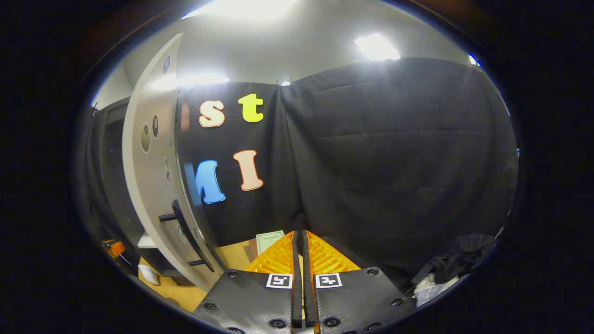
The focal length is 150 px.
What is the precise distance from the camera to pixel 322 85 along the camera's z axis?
0.879m

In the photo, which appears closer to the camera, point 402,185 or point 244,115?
point 402,185

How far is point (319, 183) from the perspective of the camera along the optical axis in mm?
968

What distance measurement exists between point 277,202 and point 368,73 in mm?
1165

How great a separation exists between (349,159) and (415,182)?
1.363ft

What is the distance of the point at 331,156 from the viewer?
892mm

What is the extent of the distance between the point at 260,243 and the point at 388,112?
1.051 metres

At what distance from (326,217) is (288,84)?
1237 mm

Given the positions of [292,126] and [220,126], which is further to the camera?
[292,126]

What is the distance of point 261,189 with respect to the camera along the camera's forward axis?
965mm

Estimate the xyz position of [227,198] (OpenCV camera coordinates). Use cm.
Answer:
(-43.4, 19.7, 82.6)

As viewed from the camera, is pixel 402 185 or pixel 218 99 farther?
pixel 218 99

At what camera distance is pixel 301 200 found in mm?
1063

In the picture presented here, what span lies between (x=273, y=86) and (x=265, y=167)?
823 mm

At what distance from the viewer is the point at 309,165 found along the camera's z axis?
1.000 meters

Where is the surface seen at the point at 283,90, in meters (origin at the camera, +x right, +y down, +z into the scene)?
(-0.122, -0.782, 1.101)

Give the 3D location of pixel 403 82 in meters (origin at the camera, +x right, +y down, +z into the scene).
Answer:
(0.612, -0.576, 0.531)

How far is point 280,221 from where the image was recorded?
3.344 ft

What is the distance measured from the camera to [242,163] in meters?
0.899

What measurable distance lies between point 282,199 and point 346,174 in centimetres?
47.9

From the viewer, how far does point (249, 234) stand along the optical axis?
888mm
